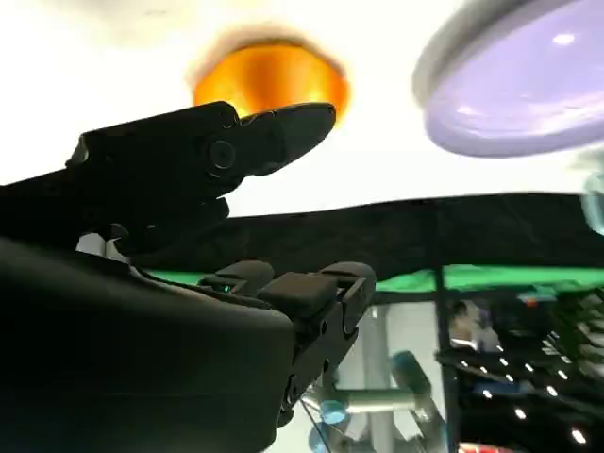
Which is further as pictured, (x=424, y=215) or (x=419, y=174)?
(x=424, y=215)

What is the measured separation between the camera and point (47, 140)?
28.2 centimetres

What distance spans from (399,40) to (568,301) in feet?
13.717

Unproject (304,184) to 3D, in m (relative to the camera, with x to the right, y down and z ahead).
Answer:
(0.002, -0.051, 0.416)

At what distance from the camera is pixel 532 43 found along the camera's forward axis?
21.5cm

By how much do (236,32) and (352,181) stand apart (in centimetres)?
24.6

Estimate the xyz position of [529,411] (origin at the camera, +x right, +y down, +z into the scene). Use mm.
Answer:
(2454, 1964, 3945)

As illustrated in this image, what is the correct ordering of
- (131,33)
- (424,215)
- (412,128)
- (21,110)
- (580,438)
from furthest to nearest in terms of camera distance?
(580,438) > (424,215) > (412,128) > (21,110) > (131,33)

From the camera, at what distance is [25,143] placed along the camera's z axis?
284 millimetres

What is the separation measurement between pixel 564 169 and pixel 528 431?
15.212ft

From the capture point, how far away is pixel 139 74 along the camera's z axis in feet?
0.726

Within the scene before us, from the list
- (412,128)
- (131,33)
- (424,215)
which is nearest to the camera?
(131,33)

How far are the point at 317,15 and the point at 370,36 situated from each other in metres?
0.034

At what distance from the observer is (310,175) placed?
15.34 inches

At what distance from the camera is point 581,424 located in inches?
148.34

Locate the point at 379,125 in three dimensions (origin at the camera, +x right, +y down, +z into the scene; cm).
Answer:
(6.3, -8.5, 29.9)

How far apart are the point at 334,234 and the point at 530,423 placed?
4490 millimetres

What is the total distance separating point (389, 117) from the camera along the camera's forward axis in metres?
0.289

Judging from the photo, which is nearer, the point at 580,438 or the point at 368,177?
the point at 368,177

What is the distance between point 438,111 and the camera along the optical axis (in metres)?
0.254

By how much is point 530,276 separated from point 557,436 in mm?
4161

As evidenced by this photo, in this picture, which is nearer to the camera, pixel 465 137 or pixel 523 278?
pixel 465 137

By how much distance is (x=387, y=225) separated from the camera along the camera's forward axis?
0.741 m
